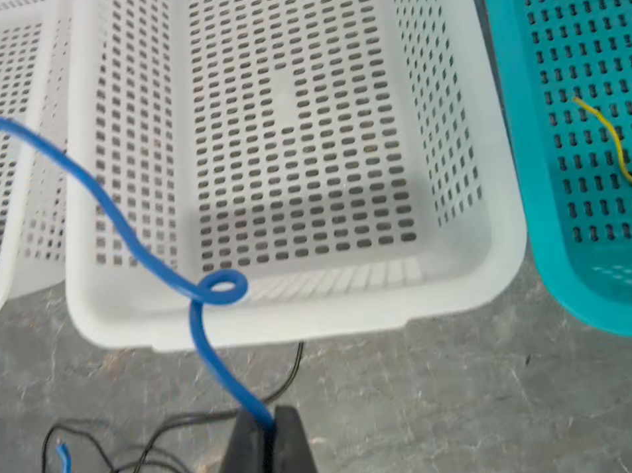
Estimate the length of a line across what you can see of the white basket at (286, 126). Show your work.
Actual size ≈ 26.4 cm
Opposite edges: (70, 128), (479, 25)
Size in the image = √((479 - 70)² + (128 - 25)²) = 422 px
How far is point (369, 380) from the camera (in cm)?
31.1
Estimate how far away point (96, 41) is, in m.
0.339
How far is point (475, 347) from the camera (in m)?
0.296
